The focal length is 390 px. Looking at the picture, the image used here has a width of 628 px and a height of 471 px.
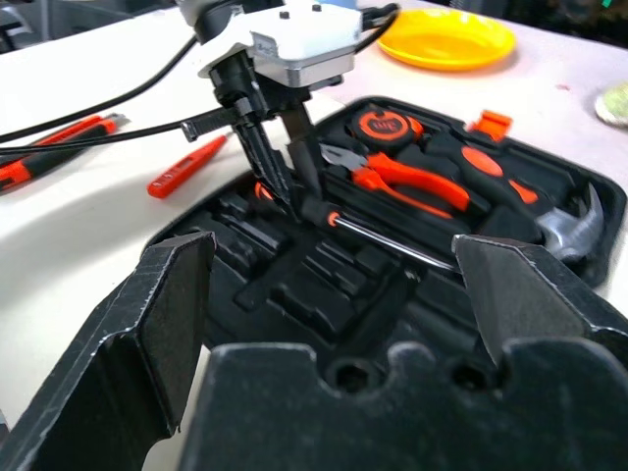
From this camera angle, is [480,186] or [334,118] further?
[334,118]

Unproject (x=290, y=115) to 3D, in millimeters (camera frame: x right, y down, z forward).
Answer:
(-12, -75, 245)

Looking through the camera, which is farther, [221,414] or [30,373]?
[30,373]

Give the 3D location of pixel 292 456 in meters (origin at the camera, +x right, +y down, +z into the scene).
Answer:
(-0.002, 0.023, 0.040)

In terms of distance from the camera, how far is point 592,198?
0.27 meters

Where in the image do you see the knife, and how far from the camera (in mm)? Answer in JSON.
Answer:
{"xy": [50, 157], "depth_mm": 359}

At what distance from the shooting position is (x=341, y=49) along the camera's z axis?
17.8cm

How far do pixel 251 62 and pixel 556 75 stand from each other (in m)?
0.42

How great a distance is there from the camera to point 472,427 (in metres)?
0.04

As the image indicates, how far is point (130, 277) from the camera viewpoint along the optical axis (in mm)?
69

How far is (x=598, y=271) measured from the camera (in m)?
0.23

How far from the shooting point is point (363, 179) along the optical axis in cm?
29.1

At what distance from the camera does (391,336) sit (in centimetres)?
21.4

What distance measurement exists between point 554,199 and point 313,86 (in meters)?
0.20

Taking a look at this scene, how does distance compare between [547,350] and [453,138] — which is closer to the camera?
[547,350]

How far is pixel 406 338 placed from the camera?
21.3cm

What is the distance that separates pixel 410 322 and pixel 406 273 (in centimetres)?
3.4

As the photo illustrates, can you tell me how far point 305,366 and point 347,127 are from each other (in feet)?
1.08
